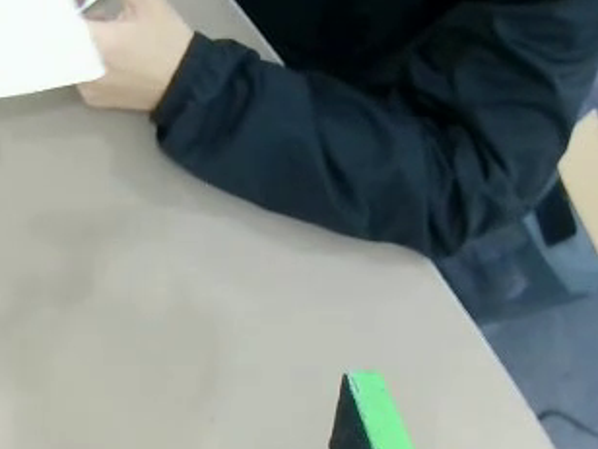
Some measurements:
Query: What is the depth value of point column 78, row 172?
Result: 47.6 cm.
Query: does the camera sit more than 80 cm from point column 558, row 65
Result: No.
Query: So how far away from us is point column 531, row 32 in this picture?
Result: 43.6 cm.
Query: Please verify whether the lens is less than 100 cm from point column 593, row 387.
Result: No.
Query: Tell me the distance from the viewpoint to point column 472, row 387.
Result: 54.6 cm.
